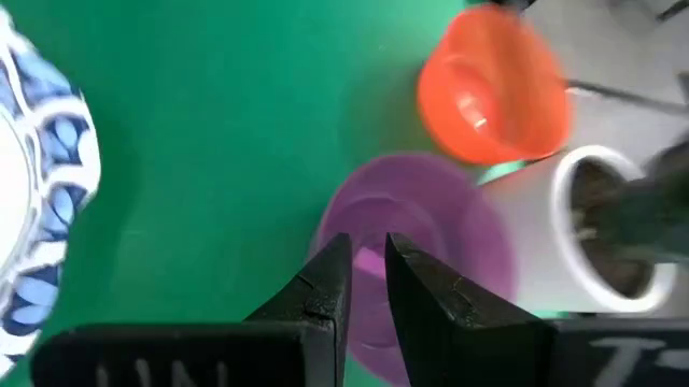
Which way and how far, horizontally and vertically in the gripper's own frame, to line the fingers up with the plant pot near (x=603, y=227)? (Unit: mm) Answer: Shift 128 mm right and 25 mm down.
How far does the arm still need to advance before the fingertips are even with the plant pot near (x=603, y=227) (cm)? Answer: About 7.1 cm.
